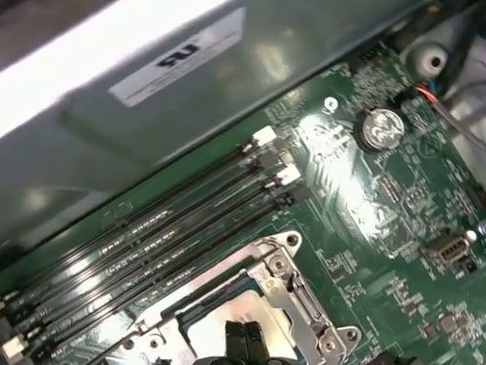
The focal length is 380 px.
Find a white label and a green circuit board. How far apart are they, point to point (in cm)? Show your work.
White label: at (190, 53), depth ≈ 7.8 cm
Green circuit board: at (376, 209), depth ≈ 18.7 cm
Offset across the image ≈ 9.2 cm
Depth offset = 18.7 - 7.8 = 10.9 cm
Straight-line distance = sqrt(offset across the image^2 + depth offset^2) = sqrt(9.2^2 + 10.9^2) = 14.3 cm
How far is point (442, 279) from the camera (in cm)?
18.7
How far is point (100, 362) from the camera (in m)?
0.18
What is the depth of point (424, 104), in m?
0.19
